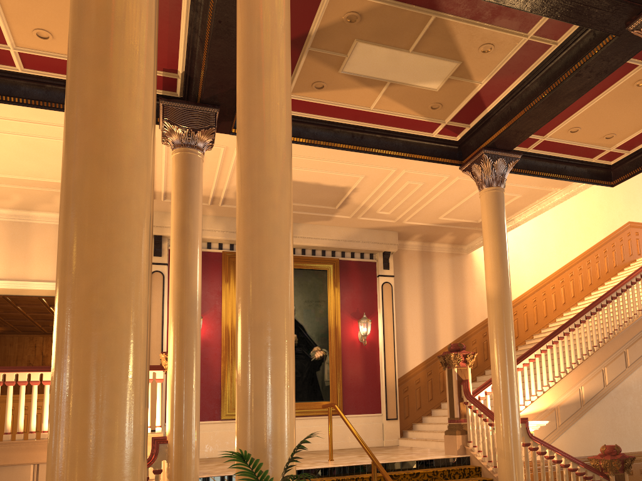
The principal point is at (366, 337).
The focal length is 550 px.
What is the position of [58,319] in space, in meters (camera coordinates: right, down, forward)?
(-1.18, -0.07, 2.10)

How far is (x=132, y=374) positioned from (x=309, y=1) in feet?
15.2

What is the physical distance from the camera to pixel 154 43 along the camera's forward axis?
2472 millimetres

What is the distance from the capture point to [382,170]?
30.4 feet

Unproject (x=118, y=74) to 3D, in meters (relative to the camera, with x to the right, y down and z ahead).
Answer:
(-1.03, -1.09, 2.25)

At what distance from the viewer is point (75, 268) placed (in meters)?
2.10

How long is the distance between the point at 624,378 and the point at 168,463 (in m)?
8.04

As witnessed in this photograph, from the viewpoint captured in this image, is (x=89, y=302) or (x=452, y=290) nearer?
(x=89, y=302)

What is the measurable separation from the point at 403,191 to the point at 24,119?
19.7ft

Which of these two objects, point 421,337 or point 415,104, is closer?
point 415,104

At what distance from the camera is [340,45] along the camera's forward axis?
5918 mm

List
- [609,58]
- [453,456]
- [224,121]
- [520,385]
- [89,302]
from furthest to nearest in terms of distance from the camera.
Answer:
[520,385]
[453,456]
[224,121]
[609,58]
[89,302]

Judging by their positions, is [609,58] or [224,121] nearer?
[609,58]

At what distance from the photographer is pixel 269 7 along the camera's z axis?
346cm

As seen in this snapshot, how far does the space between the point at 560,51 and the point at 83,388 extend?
6198mm

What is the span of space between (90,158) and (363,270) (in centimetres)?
1030

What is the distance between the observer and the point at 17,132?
24.8 feet

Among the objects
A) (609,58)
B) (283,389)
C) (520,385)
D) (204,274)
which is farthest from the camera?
(204,274)

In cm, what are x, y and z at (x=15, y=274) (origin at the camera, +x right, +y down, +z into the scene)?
(-648, -117, 1013)

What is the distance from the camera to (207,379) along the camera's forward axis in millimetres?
10823

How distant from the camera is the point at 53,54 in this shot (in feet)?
19.2

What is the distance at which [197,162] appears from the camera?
21.1 feet

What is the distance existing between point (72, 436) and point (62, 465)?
0.11m
